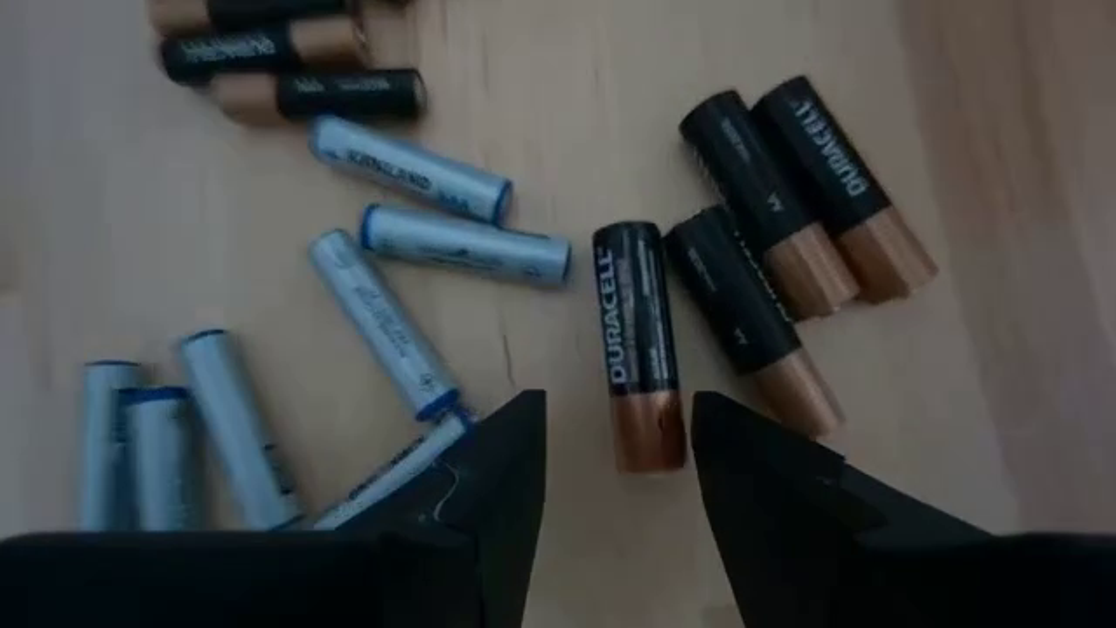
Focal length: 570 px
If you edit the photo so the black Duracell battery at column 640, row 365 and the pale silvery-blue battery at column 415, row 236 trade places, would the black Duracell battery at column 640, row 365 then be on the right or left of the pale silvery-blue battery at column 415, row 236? left
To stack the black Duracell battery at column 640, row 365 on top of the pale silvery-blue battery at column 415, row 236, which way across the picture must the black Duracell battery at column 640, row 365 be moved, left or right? left
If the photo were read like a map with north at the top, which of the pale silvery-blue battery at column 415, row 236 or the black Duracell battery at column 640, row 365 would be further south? the black Duracell battery
